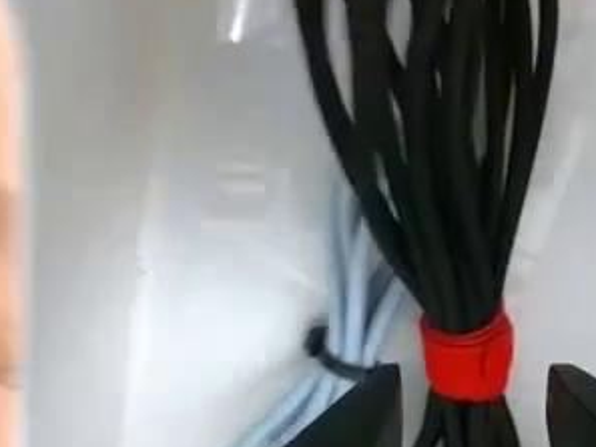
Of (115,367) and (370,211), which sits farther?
(115,367)

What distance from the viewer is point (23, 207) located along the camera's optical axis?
0.518ft

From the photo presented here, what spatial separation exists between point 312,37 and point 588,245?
0.08 m

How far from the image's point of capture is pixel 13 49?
147 mm

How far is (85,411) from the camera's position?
0.575 feet

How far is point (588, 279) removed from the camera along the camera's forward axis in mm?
150

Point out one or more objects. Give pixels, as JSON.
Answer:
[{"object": "grey cable", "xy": [308, 383]}]

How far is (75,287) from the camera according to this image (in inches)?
6.43

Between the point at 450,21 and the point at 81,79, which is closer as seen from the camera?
the point at 450,21

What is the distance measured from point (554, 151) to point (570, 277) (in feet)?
0.11

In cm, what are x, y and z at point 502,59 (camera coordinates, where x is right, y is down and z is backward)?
(4.0, -3.2, -12.3)

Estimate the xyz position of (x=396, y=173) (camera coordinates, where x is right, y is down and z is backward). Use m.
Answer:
(0.019, -0.009, -0.122)

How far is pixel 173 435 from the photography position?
17.6 centimetres

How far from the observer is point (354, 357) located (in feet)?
0.49

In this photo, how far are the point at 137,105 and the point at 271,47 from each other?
31mm

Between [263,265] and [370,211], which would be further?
[263,265]

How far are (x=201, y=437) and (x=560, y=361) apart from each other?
97 millimetres

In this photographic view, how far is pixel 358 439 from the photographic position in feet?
0.24
